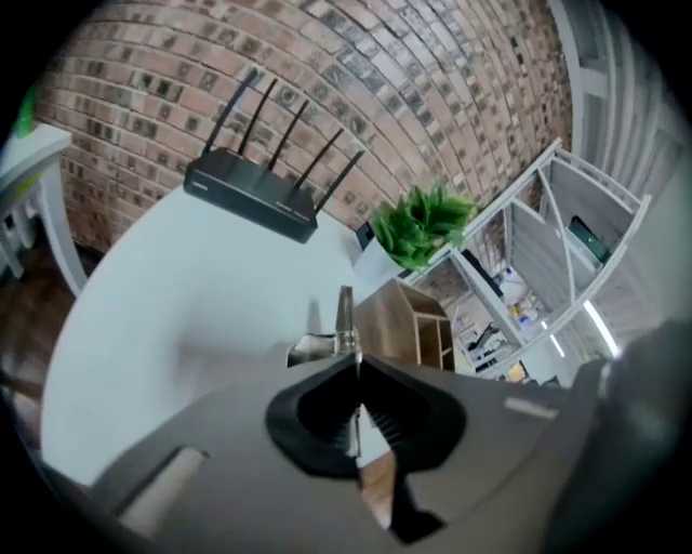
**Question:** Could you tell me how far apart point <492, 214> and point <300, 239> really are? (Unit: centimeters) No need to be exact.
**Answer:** The 3D distance between point <492, 214> and point <300, 239> comes to 87 cm.

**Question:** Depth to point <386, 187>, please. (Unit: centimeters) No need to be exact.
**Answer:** The depth of point <386, 187> is 51 cm.

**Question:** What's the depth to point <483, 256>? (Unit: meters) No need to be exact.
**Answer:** Point <483, 256> appears at a camera distance of 0.98 m.

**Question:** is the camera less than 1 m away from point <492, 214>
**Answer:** Yep.

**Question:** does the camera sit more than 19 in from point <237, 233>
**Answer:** Nope.

